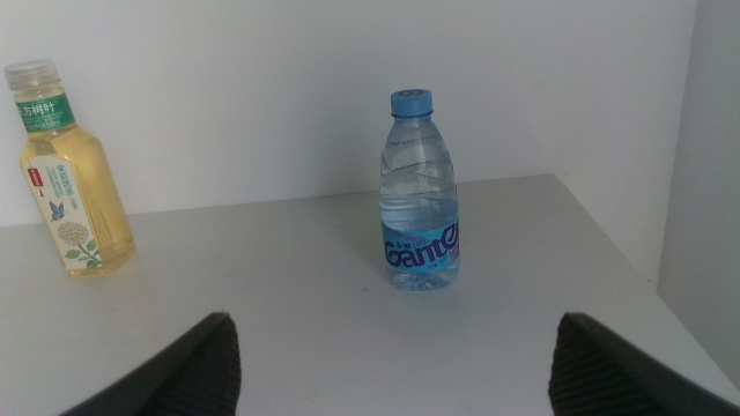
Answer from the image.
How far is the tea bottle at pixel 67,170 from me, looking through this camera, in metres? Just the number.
0.478

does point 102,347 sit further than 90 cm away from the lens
No

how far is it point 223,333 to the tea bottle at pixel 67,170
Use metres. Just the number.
0.450

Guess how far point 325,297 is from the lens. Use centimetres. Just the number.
44.6

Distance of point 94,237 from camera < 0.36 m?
No

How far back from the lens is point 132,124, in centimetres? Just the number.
60.8

